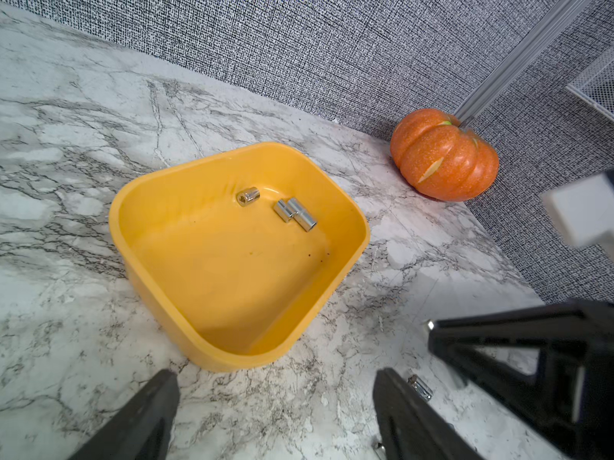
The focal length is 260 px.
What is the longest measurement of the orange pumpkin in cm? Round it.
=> 21 centimeters
